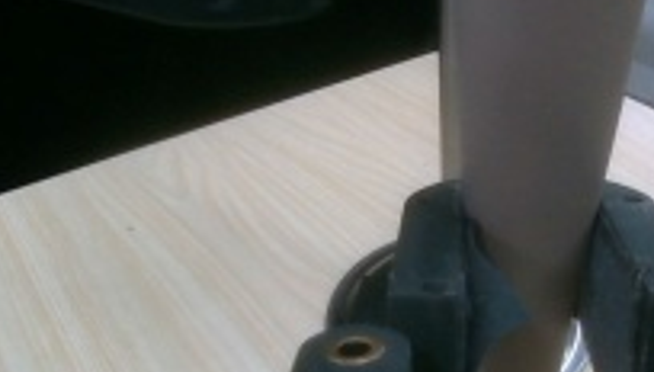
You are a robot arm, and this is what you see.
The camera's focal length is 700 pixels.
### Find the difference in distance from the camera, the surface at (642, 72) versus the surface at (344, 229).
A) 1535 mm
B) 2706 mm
A

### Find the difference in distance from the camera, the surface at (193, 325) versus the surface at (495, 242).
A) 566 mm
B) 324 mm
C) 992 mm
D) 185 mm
B

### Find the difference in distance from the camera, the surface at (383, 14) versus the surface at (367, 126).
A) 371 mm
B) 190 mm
B

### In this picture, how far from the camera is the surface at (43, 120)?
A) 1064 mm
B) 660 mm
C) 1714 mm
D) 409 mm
B

